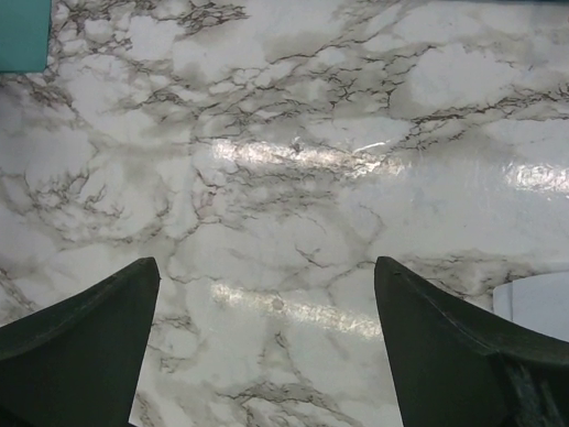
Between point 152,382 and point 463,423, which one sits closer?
point 463,423

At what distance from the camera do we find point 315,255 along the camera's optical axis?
1.079 feet

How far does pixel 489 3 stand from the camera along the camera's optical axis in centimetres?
27.9

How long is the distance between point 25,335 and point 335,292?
25.8 cm

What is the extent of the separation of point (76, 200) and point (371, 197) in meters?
0.295

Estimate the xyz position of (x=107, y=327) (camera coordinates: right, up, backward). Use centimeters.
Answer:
(-4.4, -2.8, -10.7)

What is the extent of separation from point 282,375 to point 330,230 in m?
0.122

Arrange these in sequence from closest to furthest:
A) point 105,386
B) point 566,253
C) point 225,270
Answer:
1. point 105,386
2. point 566,253
3. point 225,270

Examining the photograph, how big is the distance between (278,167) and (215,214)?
69 millimetres

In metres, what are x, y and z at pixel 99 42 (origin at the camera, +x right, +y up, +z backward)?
(-0.180, 0.167, -0.415)

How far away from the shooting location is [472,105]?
28.4 centimetres

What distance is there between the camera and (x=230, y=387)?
0.360 metres

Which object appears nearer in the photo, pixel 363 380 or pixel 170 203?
pixel 363 380

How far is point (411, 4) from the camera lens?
11.77 inches

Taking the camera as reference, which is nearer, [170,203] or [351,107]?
[351,107]

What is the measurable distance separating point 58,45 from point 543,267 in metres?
0.476

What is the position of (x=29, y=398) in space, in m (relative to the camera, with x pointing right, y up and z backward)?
(-0.044, -0.032, -0.074)

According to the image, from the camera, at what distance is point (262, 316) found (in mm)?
347

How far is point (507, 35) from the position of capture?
275 mm

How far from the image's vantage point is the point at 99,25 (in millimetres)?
415

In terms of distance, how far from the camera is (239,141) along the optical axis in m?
0.354

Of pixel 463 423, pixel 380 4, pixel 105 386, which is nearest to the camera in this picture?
pixel 463 423

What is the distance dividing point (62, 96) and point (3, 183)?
0.127m
